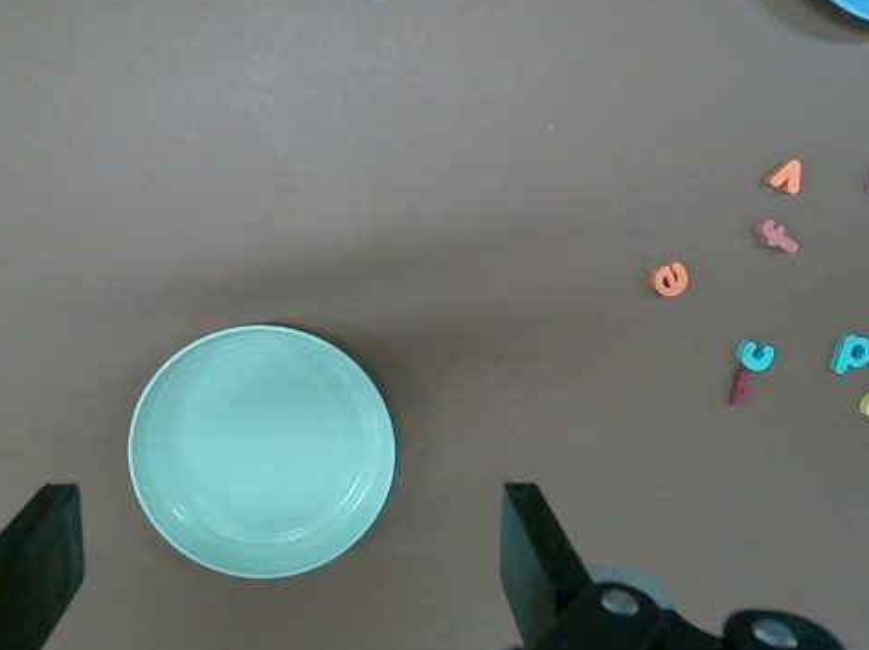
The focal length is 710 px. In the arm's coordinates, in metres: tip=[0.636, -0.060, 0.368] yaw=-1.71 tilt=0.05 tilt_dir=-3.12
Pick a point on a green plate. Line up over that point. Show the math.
Green plate: at (263, 450)
Spot straight below the gripper: (320, 243)
Gap right in the image: about -0.048 m
Gap up in the image: about -0.159 m
Image right, in the arm's axes = (cos(yaw), sin(yaw)) = (cos(-1.71), sin(-1.71)) = (-0.139, -0.990)
Image up, in the arm's axes = (-sin(yaw), cos(yaw)) = (0.990, -0.139)
Move = gap right * image right + gap up * image up = -0.048 * (-0.139, -0.990) + (-0.159) * (0.990, -0.139) = (-0.151, 0.070) m
New position = tip + move = (0.636, -0.060) + (-0.151, 0.070) = (0.485, 0.010) m
Length of the move = sqrt((-0.151)^2 + 0.070^2) = 0.166 m
Already lined up (within 0.02 m)? 0.166 >= 0.02, so no
